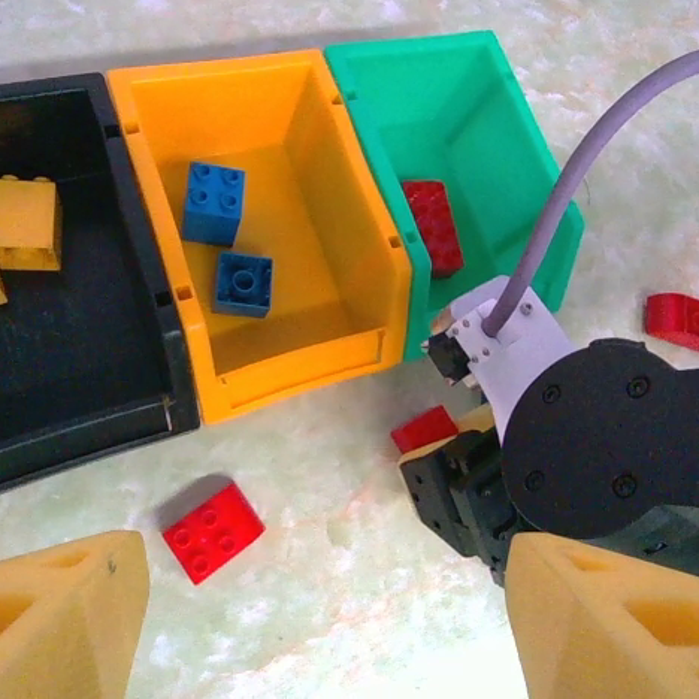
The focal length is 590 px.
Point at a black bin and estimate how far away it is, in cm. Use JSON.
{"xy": [2, 396], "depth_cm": 30.7}
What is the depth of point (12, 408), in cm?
30.6
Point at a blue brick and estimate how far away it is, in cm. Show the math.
Position in the image: (215, 187)
Edge pixels: (209, 244), (218, 167)
Span in pixels = √((218 − 209)² + (244 − 167)²) = 78 px
Real span ≈ 4.6 cm
Distance from the camera = focal length × real span ÷ span in pixels = 590 × 4.6 ÷ 78 = 34.8 cm
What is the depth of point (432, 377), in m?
0.381
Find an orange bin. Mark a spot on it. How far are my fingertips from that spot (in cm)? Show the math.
Where the fingertips would meet: pixel (326, 523), depth ≈ 9.5 cm
Orange bin: pixel (268, 117), depth ≈ 35.8 cm
Ahead = object depth − fingertip depth = 35.8 − 9.5 = 26.3 cm
Right of the fingertips ≈ -3.3 cm
Down from the fingertips ≈ -16.6 cm
Distance = √(ahead² + right² + down²) = √(26.3² + (-3.3)² + (-16.6)²) = 31.3 cm
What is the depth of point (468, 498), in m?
0.249
